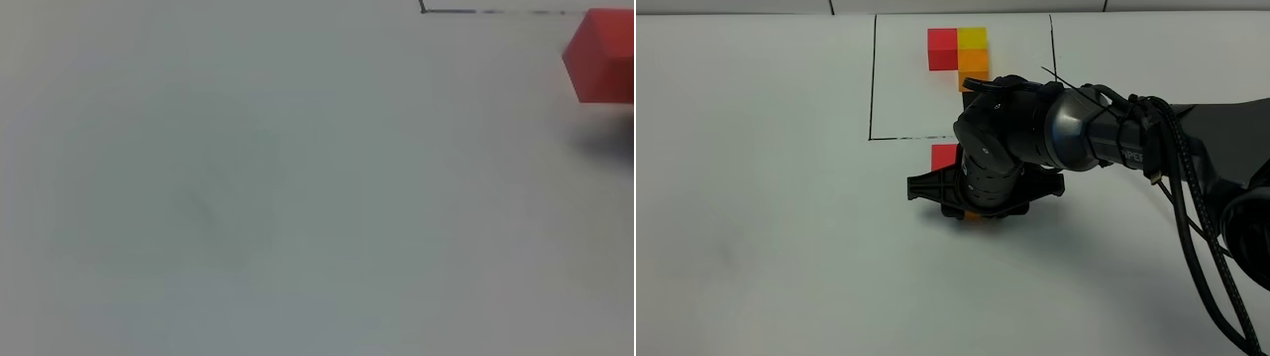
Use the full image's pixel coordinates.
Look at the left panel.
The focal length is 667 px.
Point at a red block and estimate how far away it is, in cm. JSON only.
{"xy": [601, 53], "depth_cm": 36.3}
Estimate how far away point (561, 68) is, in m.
0.405
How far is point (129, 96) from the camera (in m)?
0.374
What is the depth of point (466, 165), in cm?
36.0
